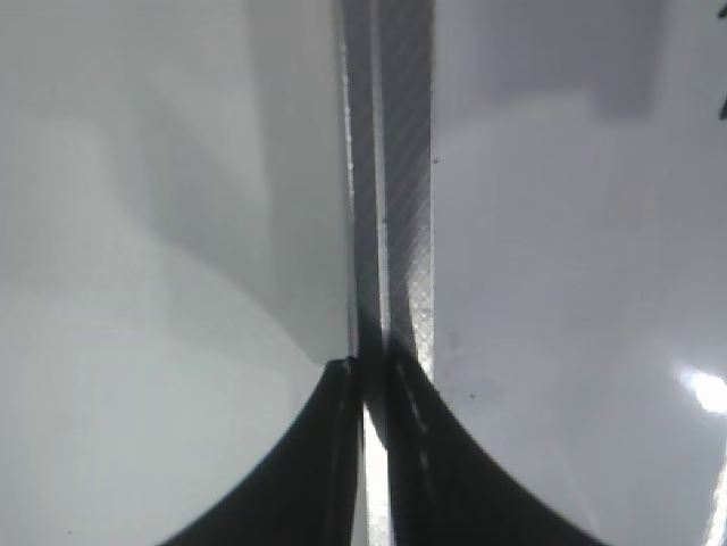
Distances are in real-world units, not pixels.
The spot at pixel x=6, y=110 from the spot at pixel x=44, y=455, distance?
Approx. 7.7 centimeters
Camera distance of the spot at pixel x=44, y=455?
Approx. 12.9 centimeters
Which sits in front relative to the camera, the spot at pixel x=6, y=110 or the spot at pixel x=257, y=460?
The spot at pixel x=6, y=110
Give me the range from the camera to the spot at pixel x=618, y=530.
Approx. 15.0 centimeters
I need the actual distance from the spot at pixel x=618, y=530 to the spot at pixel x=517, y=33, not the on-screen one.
Approx. 13.0 centimeters
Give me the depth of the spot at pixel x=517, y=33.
Approx. 9.8 centimeters
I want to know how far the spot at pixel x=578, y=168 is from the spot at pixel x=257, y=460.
Approx. 9.8 centimeters
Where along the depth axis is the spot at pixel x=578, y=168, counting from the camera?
Approx. 11.0 centimeters
